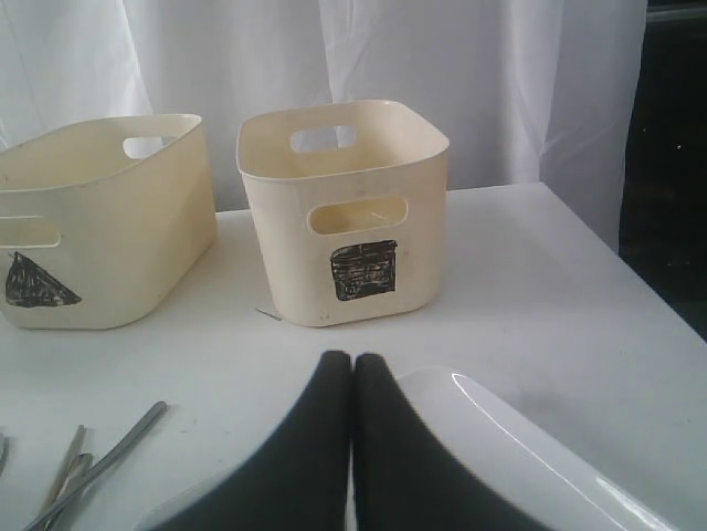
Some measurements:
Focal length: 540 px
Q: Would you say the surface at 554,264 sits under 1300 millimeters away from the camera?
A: yes
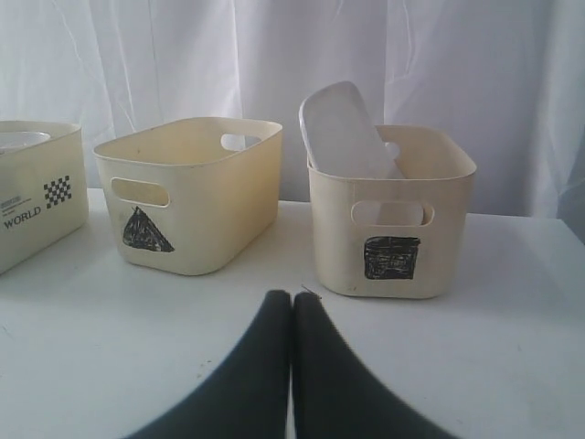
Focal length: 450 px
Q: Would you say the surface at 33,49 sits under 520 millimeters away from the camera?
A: no
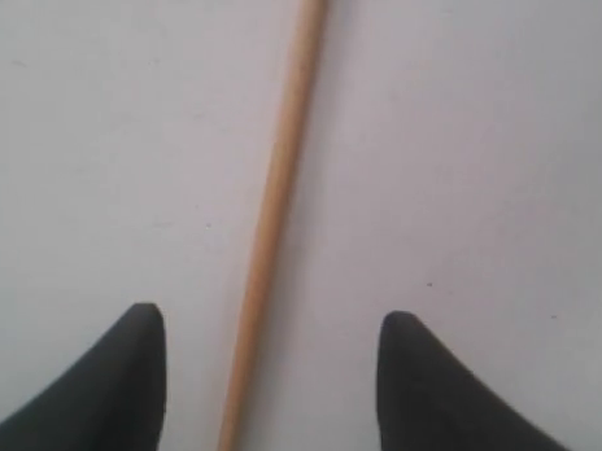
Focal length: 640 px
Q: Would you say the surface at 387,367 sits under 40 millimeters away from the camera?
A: no
